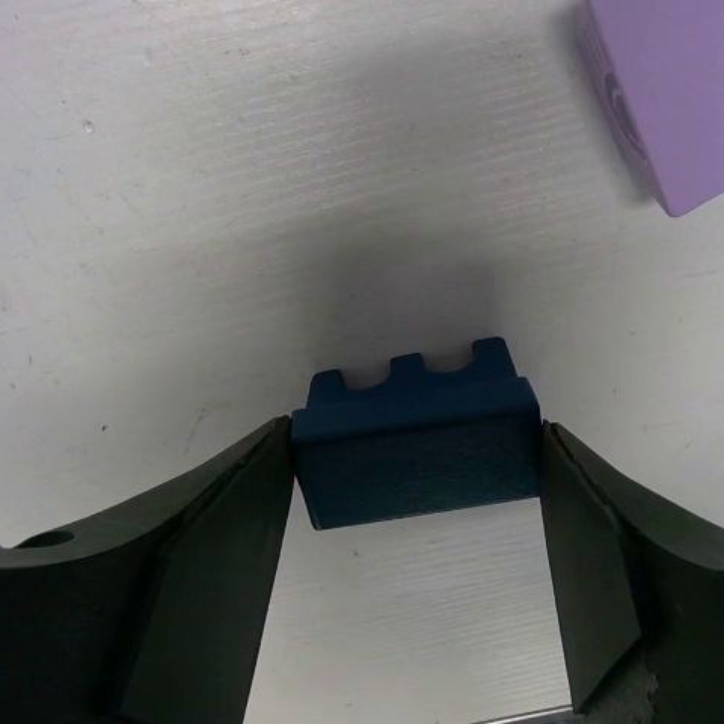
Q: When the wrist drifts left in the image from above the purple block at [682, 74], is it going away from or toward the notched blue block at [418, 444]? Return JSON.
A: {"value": "toward"}
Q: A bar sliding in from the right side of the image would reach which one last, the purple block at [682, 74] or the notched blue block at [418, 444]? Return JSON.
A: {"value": "the notched blue block"}
